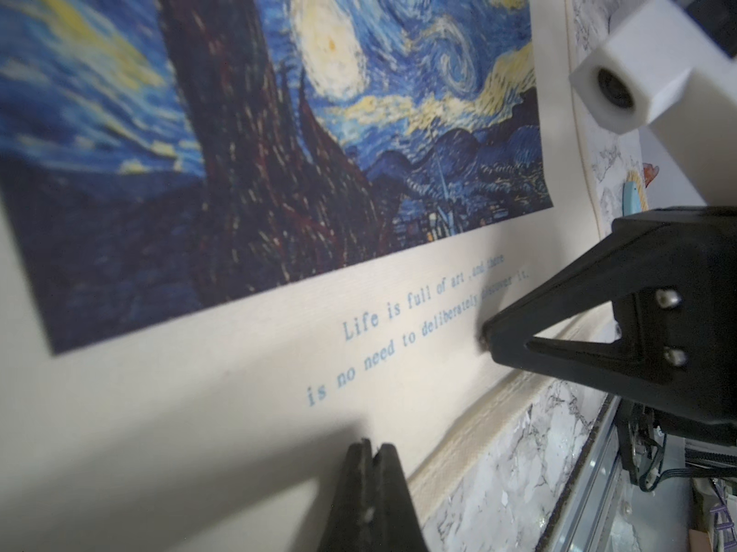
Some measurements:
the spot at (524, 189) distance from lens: 0.17 metres
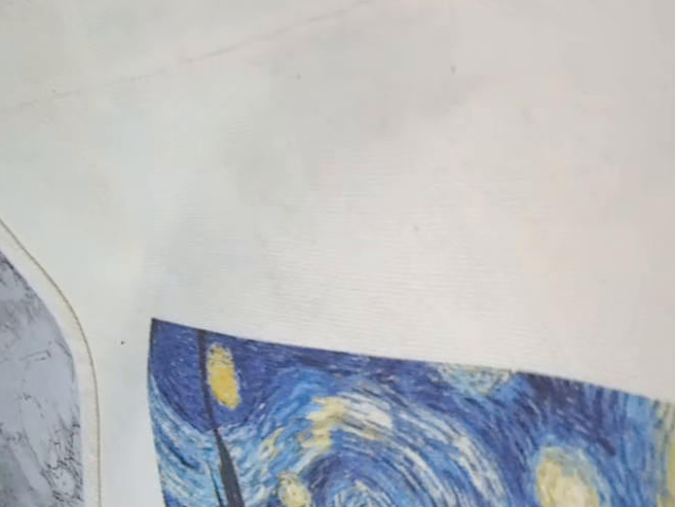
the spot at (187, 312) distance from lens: 0.21 metres
